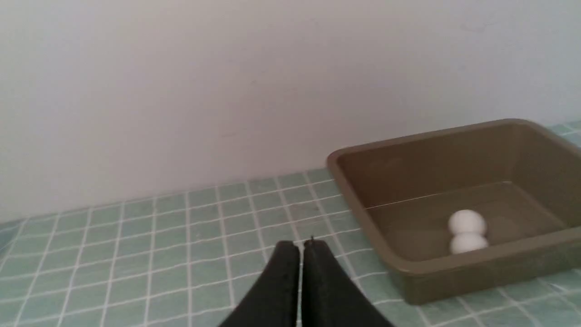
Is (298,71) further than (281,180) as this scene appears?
No

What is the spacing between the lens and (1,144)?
21.66 inches

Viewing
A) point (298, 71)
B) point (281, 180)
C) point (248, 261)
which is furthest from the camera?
point (281, 180)

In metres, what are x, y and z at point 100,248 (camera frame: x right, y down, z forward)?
(-0.253, 0.105, 0.542)

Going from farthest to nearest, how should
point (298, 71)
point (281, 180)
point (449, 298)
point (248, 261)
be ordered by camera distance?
point (281, 180)
point (298, 71)
point (248, 261)
point (449, 298)

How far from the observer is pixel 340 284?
90mm

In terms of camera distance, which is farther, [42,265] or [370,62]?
[370,62]

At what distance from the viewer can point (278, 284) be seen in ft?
0.29

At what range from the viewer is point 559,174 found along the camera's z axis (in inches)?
20.23

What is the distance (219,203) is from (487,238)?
1.201ft

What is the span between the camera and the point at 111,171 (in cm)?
60.2

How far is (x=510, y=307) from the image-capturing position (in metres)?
0.43

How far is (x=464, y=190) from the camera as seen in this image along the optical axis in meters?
0.60

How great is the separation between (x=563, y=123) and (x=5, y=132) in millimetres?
890

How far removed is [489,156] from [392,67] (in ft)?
0.62

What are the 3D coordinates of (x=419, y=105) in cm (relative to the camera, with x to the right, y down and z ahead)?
(20.2, -10.0, 65.4)

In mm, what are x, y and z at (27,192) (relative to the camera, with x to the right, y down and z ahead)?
(-381, 35, 593)

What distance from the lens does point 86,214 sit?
0.60 meters

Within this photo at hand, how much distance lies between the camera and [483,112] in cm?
69.0

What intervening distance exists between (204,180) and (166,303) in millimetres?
225

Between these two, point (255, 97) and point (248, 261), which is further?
point (255, 97)

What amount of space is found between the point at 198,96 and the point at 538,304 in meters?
0.48

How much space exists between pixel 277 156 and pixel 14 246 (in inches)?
15.10
